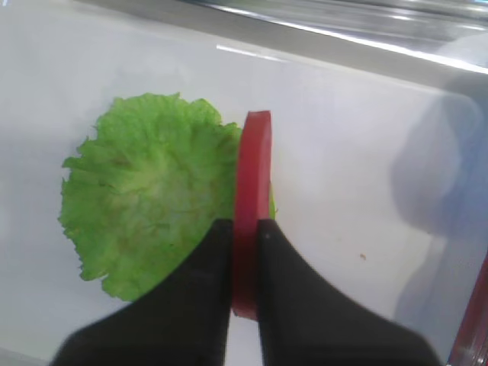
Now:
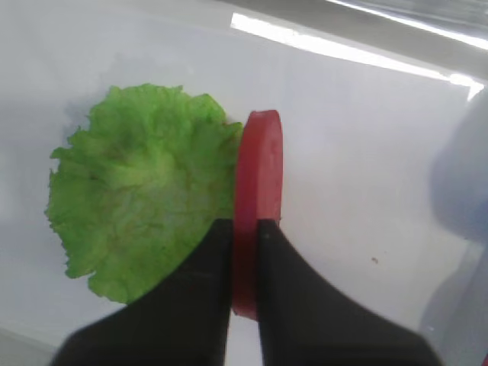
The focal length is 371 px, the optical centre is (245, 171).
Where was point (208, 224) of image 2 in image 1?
[212, 220]
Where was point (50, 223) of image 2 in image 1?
[64, 229]
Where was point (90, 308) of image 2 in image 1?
[104, 310]
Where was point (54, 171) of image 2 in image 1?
[66, 179]
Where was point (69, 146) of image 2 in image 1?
[79, 155]
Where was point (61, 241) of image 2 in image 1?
[74, 246]
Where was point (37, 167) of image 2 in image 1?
[49, 177]
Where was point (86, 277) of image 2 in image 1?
[100, 279]
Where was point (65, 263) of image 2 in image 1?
[80, 267]
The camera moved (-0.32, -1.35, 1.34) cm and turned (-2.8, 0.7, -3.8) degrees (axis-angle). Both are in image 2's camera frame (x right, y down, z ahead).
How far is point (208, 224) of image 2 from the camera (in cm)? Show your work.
In image 1: (212, 220)
Lens distortion: small
Without the rotation = (212, 220) rotated by (2.8, -0.7, 3.8) degrees = (205, 199)
Disparity in y = 199 − 224 = -25 px
Pixels from centre = 199 − 171 = 28 px
Depth = (focal length × move down − pixels from centre × move ahead) ÷ disparity = (371 × (-1.35) − 28 × 1.34) ÷ (-25) = (-500.85 − 37.52) ÷ (-25) = -538.37 ÷ (-25) = 21.5 cm
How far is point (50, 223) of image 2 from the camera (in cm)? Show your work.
In image 1: (64, 229)
Lens distortion: small
Without the rotation = (64, 229) rotated by (2.8, -0.7, 3.8) degrees = (57, 199)
Disparity in y = 199 − 223 = -24 px
Pixels from centre = 199 − 171 = 28 px
Depth = (focal length × move down − pixels from centre × move ahead) ÷ disparity = (371 × (-1.35) − 28 × 1.34) ÷ (-24) = (-500.85 − 37.52) ÷ (-24) = -538.37 ÷ (-24) = 22.4 cm
